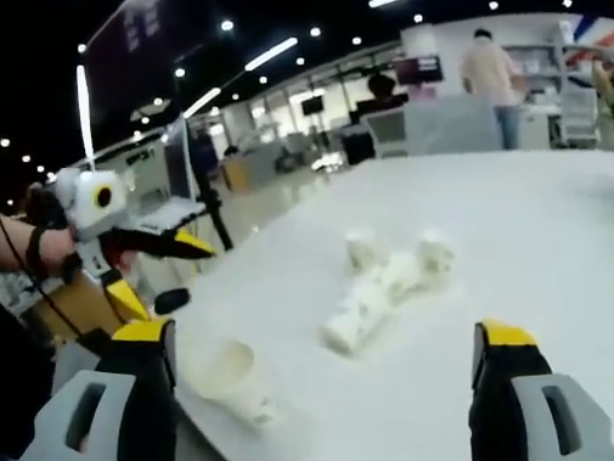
[request] I want to know how far the spot at pixel (494,308) is from the camera.
A: 10.3 in
B: 4.8 in
[reply] A
[request] How far does the camera sit from the spot at pixel (517,57)?
A: 47.8 in
B: 68.7 in
C: 98.9 in
[reply] C
[request] camera to the spot at pixel (467,228) distance pls
A: 17.7 in
B: 9.2 in
[reply] A
[request] Checking: how far is the spot at pixel (288,318) from my camera right now?
A: 27.4 in
B: 15.4 in
C: 86.8 in
D: 48.8 in
[reply] B
[request] From the camera's point of view, is the spot at pixel (336,97) more than 500 in away?
A: Yes
B: No
[reply] B
[request] Depth reading at the spot at pixel (332,364)?
A: 11.3 in
B: 6.3 in
[reply] A
